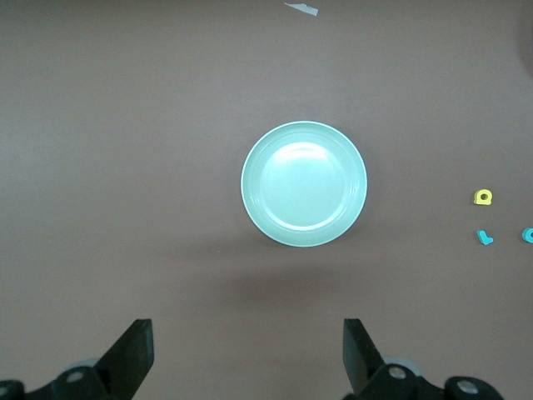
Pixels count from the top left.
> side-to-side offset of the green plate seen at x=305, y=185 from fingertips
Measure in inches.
Right 2.7 in
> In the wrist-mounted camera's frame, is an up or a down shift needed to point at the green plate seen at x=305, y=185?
Up
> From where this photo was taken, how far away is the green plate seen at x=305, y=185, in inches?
20.7 in
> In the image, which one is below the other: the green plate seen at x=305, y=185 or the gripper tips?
The gripper tips
